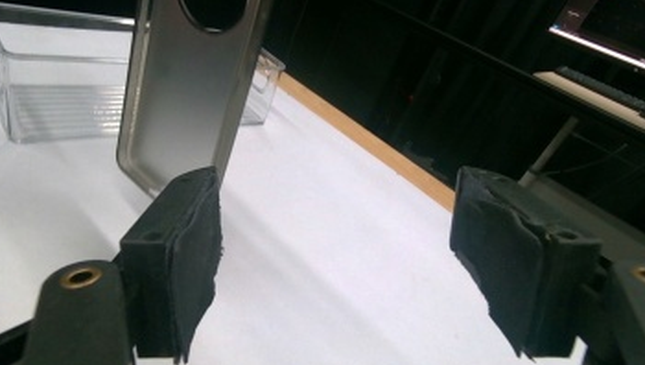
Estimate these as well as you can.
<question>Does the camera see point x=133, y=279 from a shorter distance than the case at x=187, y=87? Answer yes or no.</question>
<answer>Yes</answer>
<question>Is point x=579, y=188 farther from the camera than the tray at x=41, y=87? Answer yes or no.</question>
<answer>Yes</answer>
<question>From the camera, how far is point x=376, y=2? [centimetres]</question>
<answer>124</answer>
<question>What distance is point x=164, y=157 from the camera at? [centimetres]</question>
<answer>26</answer>
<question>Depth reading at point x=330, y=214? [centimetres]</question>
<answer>37</answer>
